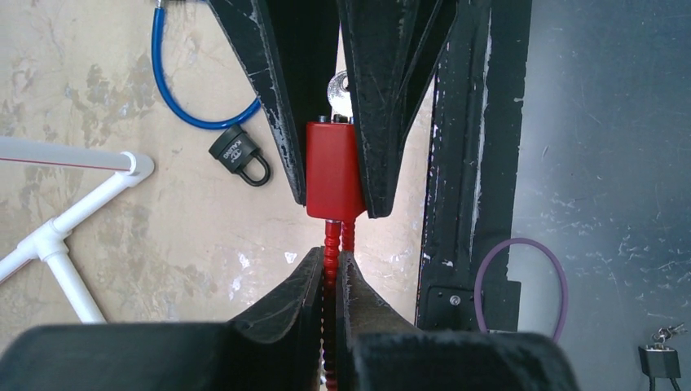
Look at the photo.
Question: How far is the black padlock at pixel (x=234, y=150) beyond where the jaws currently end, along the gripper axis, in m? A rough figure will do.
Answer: 0.29

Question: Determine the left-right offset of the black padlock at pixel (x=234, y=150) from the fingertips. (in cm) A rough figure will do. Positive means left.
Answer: 15

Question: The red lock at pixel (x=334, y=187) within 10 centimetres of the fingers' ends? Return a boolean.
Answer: true

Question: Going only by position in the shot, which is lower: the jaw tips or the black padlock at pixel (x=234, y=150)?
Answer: the jaw tips

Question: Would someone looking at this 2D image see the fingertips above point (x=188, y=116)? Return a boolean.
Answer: false

